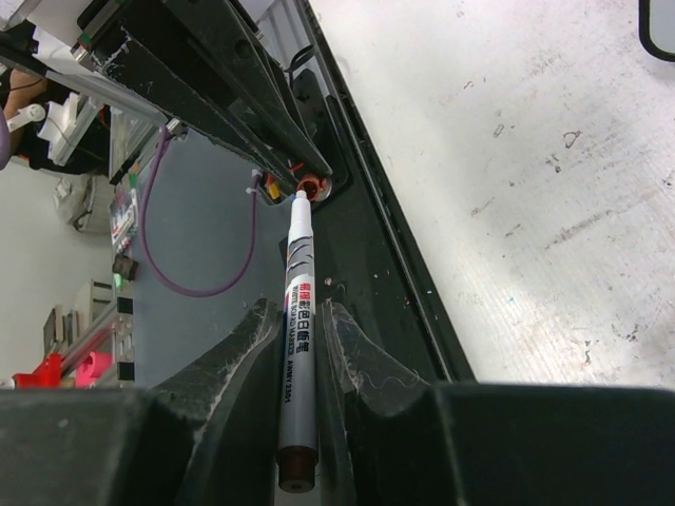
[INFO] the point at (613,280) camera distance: 31.0 centimetres
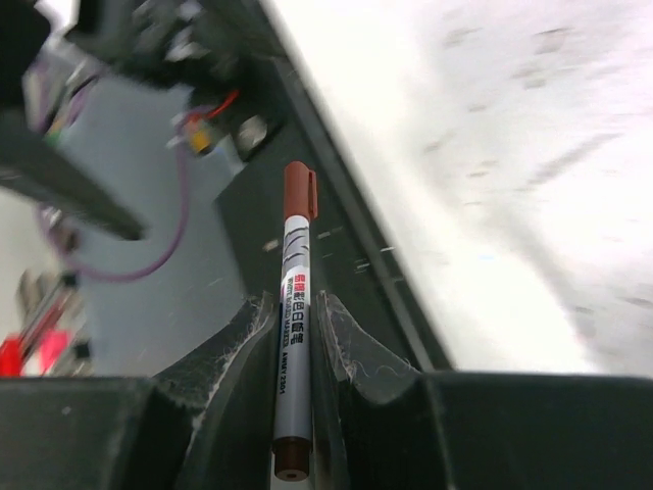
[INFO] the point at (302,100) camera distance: 37.9 centimetres
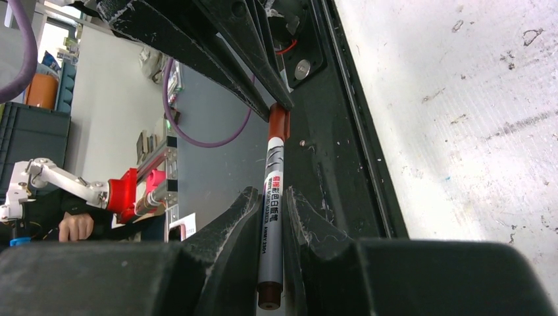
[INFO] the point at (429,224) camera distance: 26.1 centimetres
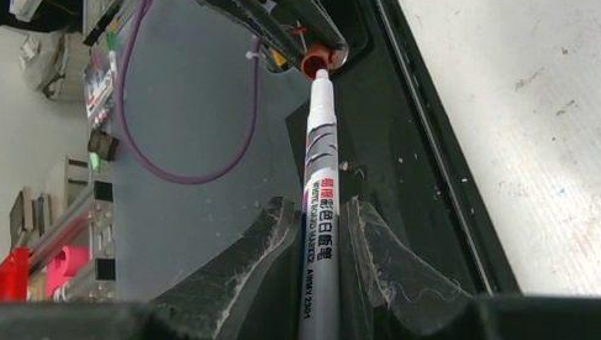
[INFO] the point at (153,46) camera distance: 81.9 centimetres
